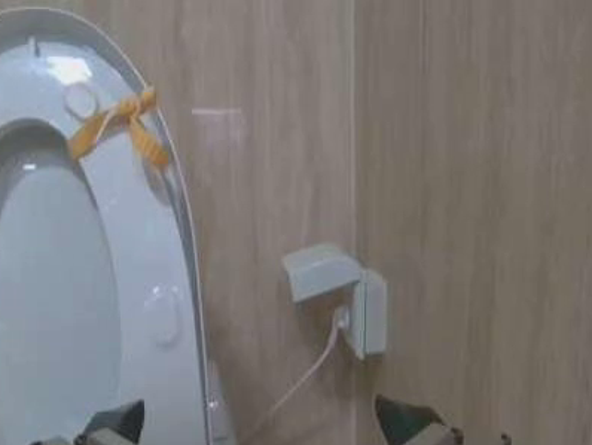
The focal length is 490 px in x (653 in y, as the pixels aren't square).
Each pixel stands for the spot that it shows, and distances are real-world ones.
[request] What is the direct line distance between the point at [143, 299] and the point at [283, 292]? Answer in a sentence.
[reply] The distance of the point at [143, 299] from the point at [283, 292] is about 42.0 cm.
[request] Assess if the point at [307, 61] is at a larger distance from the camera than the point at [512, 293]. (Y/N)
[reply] Y
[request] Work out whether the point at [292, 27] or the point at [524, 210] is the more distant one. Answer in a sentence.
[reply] Between the point at [524, 210] and the point at [292, 27], the one that lies farther from the camera is the point at [292, 27].
